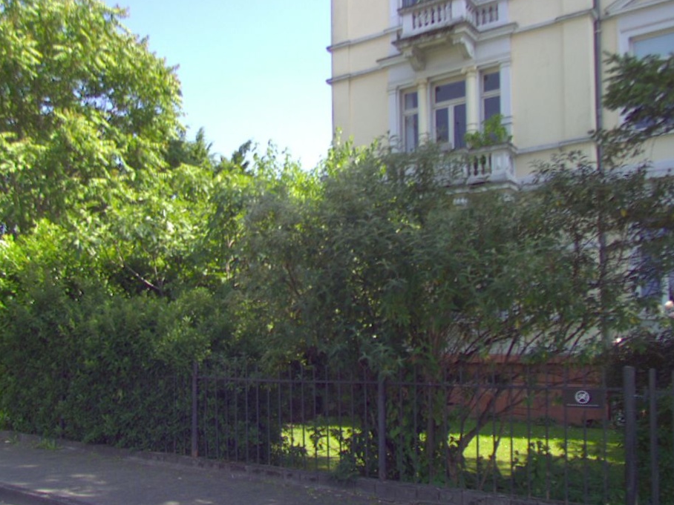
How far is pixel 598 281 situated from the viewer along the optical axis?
21.1 ft

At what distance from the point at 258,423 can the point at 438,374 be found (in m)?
2.54

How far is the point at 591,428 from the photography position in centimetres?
1606

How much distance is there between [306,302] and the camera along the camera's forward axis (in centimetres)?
806

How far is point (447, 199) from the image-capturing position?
24.7 feet

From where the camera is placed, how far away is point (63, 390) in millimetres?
9168

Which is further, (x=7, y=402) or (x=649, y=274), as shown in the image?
(x=7, y=402)

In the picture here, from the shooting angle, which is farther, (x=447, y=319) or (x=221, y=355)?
(x=221, y=355)

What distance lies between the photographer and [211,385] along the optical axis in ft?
26.8

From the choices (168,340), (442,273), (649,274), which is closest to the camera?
(442,273)

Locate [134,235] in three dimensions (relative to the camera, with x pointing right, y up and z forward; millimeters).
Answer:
(-2812, 245, 10113)

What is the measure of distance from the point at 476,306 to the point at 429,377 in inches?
32.6

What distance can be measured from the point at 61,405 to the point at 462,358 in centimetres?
510

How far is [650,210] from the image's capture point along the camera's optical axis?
6940 millimetres

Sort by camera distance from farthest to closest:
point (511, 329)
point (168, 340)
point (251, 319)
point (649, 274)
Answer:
point (251, 319) → point (168, 340) → point (511, 329) → point (649, 274)

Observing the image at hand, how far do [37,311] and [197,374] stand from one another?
2766mm

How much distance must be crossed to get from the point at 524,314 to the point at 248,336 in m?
3.56

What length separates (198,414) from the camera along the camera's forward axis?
8.13m

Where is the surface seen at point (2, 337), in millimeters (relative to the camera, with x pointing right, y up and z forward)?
(-4665, -1127, 9703)

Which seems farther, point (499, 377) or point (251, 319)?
point (251, 319)

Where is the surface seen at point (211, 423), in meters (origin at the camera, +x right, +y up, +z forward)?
(-1.39, -1.85, 8.10)

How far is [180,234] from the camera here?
37.1ft

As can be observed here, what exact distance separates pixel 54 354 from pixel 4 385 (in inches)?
50.0
